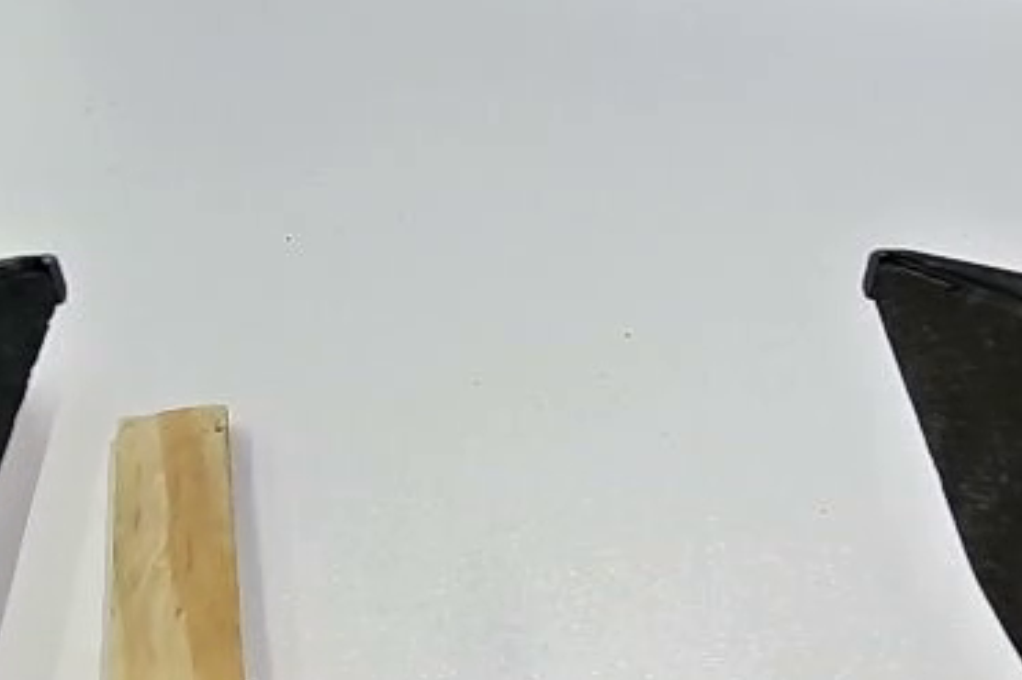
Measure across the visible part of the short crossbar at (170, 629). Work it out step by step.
Real span ≈ 2.5 cm
Opposite edges: (106, 629), (241, 629)
Span in the image = 241 - 106 = 135 px
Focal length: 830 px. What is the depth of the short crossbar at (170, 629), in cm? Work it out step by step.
Depth = focal length · real span / span in the image = 830 · 2.5 / 135 = 15.4 cm
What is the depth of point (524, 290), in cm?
25.9
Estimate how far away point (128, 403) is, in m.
0.211
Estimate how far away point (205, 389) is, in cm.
21.7
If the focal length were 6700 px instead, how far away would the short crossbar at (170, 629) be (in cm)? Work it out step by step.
Depth = focal length · real span / span in the image = 6700 · 2.5 / 135 = 124.1 cm
